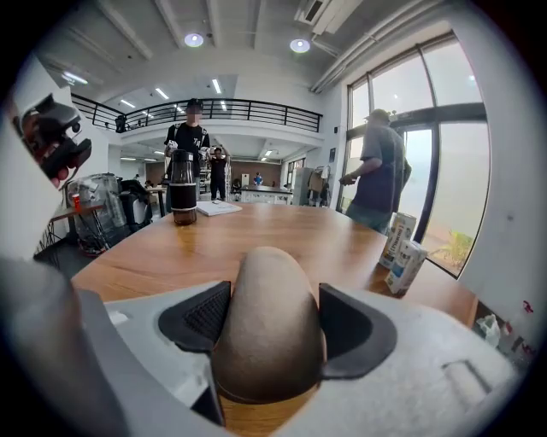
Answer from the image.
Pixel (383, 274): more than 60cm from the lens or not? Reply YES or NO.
NO.
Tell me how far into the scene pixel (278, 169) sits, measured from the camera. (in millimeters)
About 6545mm.
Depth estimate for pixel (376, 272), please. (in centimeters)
About 24.2cm.
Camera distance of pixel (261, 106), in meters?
About 3.472m.
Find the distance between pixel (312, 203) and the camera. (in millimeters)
About 4280mm.
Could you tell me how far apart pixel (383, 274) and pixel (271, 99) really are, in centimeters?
About 536.4cm.
